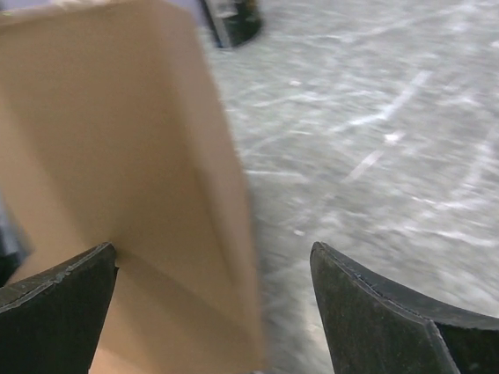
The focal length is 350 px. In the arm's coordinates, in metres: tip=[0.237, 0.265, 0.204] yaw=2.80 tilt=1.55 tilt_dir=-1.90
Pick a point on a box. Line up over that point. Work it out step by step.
Box: at (85, 106)
Where the gripper would land: (293, 364)
Offset right in the picture ≈ -0.028 m
Offset up in the picture ≈ 0.030 m
Picture right, in the arm's axes = (cos(yaw), sin(yaw)) = (cos(2.80), sin(2.80)) = (-0.942, 0.335)
Picture up, in the arm's axes = (-sin(yaw), cos(yaw)) = (-0.335, -0.942)
Move = offset right × picture right + offset up × picture up = -0.028 × (-0.942, 0.335) + 0.030 × (-0.335, -0.942) = (0.016, -0.038) m
New position = tip + move = (0.237, 0.265) + (0.016, -0.038) = (0.253, 0.227) m
Distance to move = √(0.016² + (-0.038)²) = 0.041 m
Lined up before moving (within 0.02 m)? 0.041 ≥ 0.02, so no
